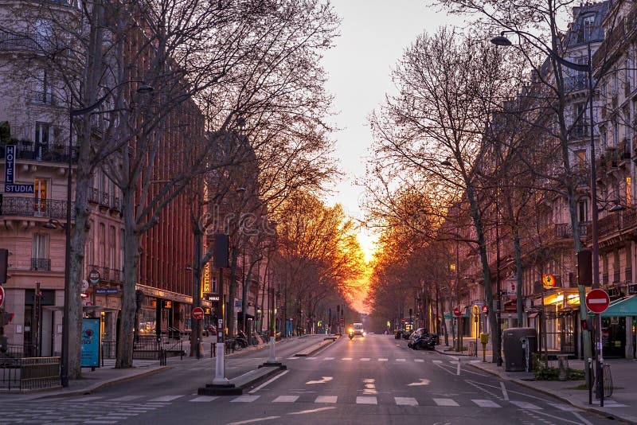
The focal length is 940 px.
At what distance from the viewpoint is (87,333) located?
116ft

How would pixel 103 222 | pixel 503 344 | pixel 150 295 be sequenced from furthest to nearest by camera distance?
1. pixel 150 295
2. pixel 103 222
3. pixel 503 344

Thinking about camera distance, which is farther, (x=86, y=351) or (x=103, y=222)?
(x=103, y=222)

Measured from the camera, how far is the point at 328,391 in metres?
26.7

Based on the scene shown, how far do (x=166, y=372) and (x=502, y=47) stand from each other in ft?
62.6

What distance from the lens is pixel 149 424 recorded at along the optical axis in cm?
1714

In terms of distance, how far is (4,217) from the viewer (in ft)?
175

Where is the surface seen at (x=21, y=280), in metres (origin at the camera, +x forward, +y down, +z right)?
(53.62, 3.88, -16.96)

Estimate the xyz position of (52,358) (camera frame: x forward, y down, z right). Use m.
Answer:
(28.20, 4.38, -7.97)

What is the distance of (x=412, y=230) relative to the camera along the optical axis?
4775 centimetres

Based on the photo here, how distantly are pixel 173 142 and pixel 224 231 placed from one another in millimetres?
6228

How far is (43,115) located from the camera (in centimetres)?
5388

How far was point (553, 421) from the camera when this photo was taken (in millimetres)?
19297

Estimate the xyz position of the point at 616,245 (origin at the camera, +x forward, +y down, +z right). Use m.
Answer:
(51.41, 1.81, 16.30)

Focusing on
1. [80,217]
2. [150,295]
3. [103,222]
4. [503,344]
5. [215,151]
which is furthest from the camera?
[150,295]

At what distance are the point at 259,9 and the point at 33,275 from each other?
2790 cm

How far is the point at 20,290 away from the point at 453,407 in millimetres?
37396

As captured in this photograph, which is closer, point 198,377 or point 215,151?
point 198,377

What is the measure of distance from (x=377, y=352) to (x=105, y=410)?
44711 millimetres

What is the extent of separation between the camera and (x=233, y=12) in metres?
33.0

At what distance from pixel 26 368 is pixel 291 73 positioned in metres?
16.9

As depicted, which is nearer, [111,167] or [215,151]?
[111,167]

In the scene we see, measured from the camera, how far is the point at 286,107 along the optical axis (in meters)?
38.8
